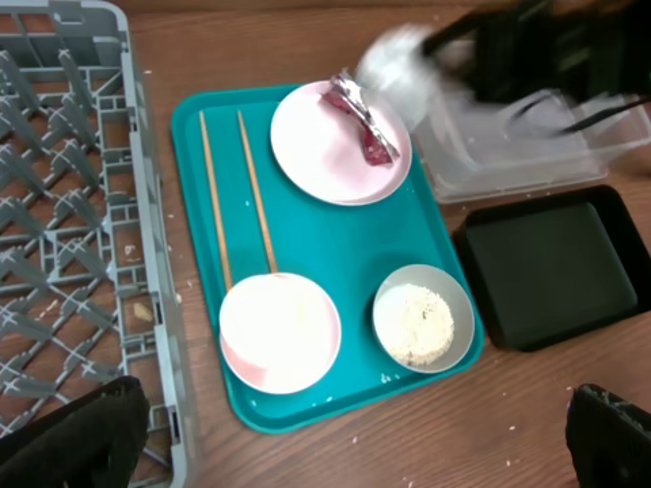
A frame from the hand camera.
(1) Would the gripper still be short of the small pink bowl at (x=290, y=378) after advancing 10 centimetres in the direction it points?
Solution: Yes.
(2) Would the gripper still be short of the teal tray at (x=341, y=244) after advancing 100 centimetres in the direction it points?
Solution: No.
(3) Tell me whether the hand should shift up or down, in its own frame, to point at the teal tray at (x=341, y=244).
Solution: In gripper coordinates, pointing straight at the teal tray at (x=341, y=244) requires the gripper to move down.
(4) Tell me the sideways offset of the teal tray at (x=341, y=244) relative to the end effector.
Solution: Around 2.3 centimetres to the left.
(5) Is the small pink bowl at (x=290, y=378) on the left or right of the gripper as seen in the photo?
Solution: Pretty sure it's left.
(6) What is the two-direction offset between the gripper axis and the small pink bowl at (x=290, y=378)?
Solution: It's 6.7 centimetres to the left and 23.4 centimetres down in the gripper's frame.
